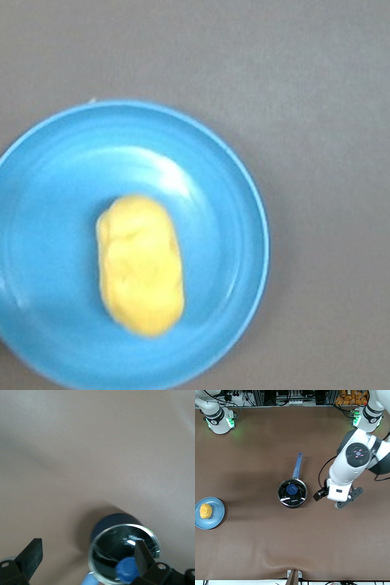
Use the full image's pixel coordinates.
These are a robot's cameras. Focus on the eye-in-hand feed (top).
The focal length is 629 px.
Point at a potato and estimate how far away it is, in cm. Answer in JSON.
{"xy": [139, 264], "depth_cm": 38.3}
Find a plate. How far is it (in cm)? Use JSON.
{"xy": [31, 298], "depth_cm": 43.0}
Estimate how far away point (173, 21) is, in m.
0.418
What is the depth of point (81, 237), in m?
0.428
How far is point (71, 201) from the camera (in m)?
0.425
